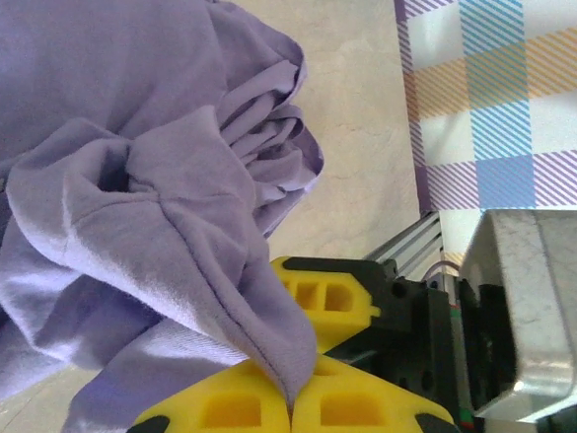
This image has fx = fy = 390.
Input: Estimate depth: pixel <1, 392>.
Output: 199 mm
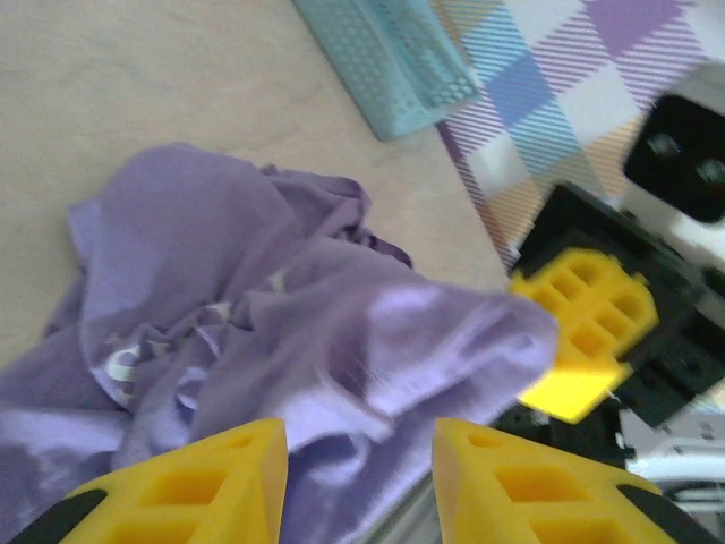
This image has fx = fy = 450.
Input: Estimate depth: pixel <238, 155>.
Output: 439 mm
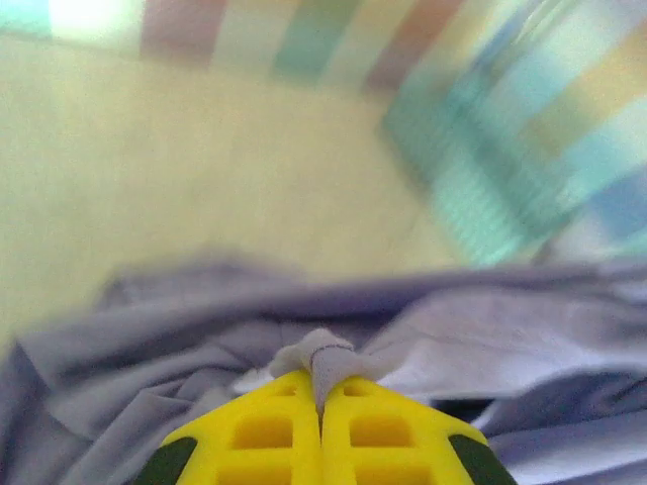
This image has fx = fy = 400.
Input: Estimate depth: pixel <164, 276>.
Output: 339 mm
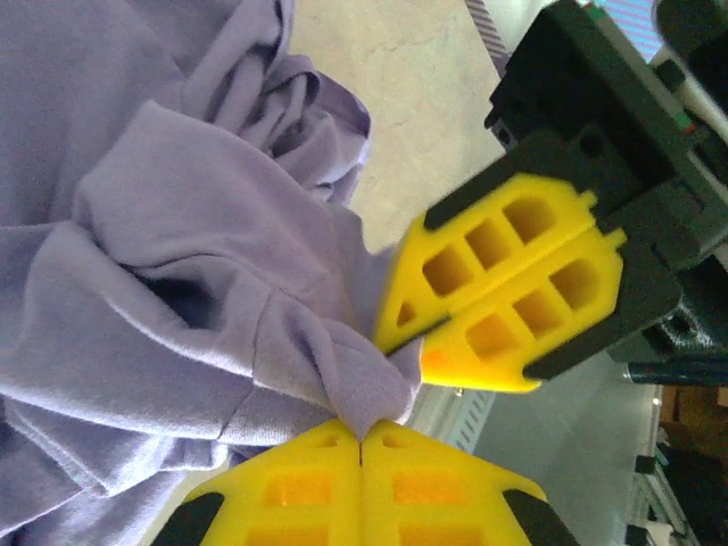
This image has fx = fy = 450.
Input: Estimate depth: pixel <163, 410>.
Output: 107 mm
